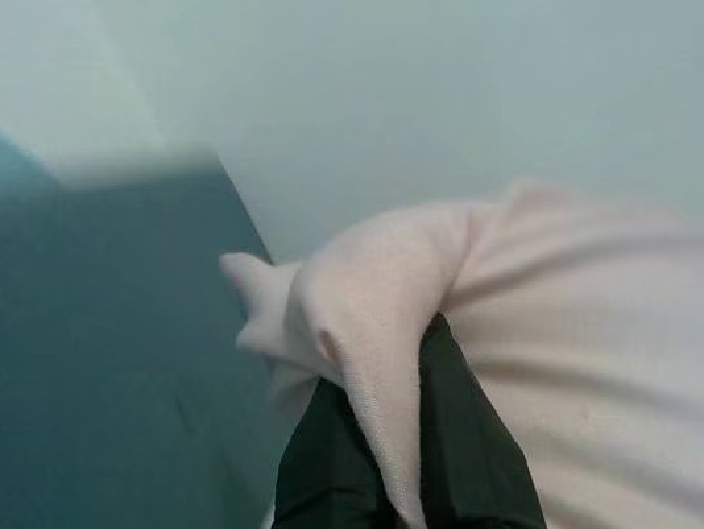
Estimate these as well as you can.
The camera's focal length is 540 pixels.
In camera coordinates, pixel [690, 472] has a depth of 9 cm.
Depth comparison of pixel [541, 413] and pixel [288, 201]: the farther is pixel [288, 201].
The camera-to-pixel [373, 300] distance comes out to 8 cm.
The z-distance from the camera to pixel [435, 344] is 8 cm.
